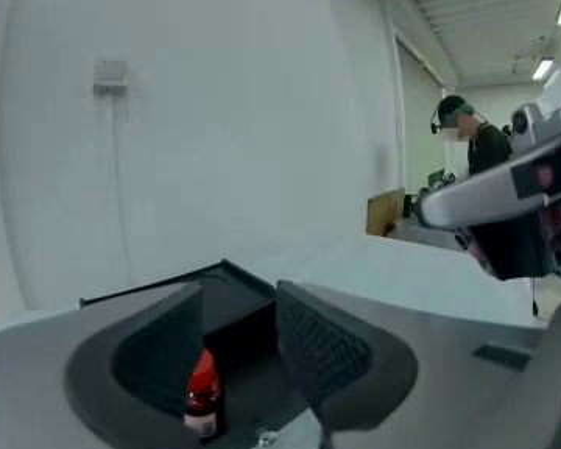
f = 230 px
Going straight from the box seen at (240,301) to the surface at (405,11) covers 310 centimetres.
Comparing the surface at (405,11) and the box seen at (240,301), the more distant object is the surface at (405,11).
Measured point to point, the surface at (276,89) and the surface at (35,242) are 90 centimetres apart.
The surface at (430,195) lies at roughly 15 centimetres from the camera.
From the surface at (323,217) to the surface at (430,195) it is 101 centimetres.
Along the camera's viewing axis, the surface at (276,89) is 79 centimetres out.
